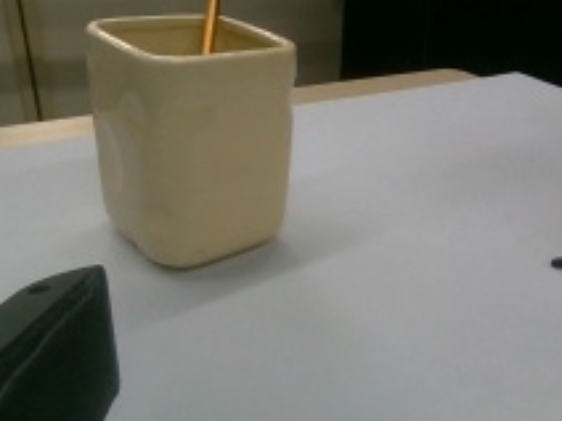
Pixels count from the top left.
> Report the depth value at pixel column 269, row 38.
Roughly 11.6in
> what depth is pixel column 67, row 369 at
Roughly 3.0in
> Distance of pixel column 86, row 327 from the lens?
Roughly 3.2in
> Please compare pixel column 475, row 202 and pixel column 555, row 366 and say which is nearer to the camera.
Pixel column 555, row 366
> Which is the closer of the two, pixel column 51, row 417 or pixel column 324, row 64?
Pixel column 51, row 417
